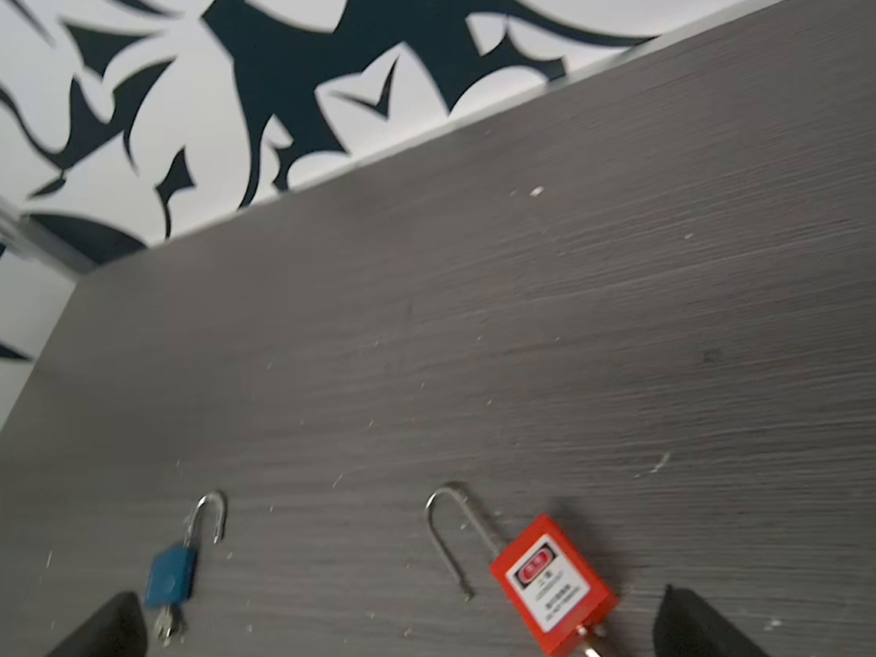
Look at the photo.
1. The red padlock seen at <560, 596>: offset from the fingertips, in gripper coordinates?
right 0.07 meters, down 0.13 meters, forward 0.10 meters
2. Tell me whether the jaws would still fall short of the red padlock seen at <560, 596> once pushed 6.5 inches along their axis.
no
